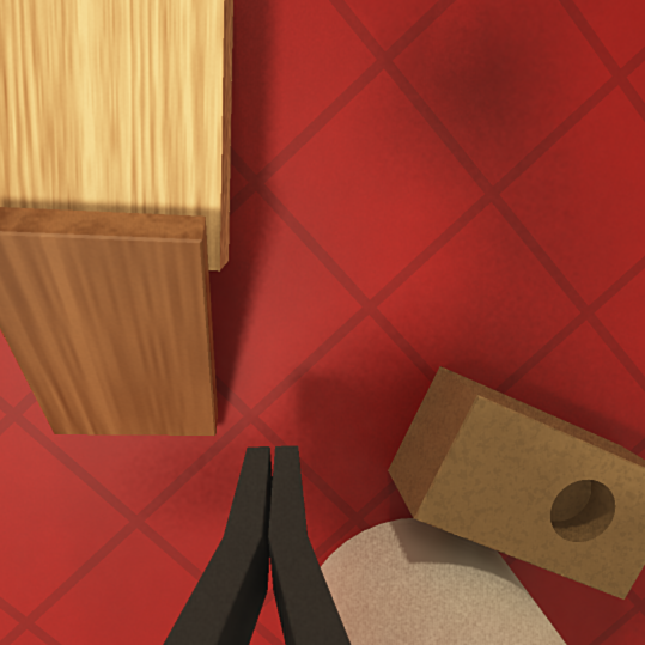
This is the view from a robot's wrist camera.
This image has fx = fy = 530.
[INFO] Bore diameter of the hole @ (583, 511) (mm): 19 millimeters
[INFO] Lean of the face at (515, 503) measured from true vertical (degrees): 90°
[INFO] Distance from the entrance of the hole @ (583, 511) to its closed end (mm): 11 millimeters
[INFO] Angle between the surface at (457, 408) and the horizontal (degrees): 90°
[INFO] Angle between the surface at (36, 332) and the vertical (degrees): 52°
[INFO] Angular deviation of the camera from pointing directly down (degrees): 12°
